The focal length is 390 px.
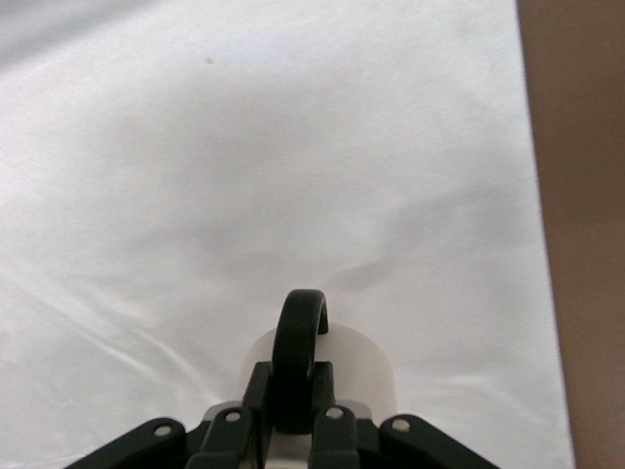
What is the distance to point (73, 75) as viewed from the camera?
223 mm

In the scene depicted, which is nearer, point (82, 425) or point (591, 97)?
point (591, 97)

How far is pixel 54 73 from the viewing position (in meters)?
0.22

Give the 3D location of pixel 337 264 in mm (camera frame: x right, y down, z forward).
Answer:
(16, 19, 254)

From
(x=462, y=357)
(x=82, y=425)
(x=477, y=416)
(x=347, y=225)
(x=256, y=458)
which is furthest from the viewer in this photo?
(x=82, y=425)

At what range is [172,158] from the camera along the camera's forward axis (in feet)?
0.78

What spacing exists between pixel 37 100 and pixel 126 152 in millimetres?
57

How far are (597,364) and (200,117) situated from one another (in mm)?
303

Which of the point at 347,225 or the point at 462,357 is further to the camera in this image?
the point at 462,357

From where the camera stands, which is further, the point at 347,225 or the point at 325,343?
the point at 347,225

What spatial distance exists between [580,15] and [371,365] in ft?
0.62

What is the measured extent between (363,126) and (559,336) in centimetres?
19.1

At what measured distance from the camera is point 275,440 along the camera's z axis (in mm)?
127

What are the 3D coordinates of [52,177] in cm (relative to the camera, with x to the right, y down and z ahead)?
(-16.7, -3.6, 25.3)

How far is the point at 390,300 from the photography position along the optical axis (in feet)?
0.86

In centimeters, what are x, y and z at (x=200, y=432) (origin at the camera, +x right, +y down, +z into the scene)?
(-3.3, 5.9, 11.5)

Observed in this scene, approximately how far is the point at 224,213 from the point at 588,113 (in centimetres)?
20.9

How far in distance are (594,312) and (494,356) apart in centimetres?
6.8

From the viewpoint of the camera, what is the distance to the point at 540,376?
272 mm

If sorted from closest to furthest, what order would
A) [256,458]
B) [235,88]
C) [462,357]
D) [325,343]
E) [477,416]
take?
[256,458] → [325,343] → [235,88] → [462,357] → [477,416]

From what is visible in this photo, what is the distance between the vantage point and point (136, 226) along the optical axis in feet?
0.86

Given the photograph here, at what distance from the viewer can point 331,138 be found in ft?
0.72

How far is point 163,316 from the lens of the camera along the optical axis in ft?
0.96
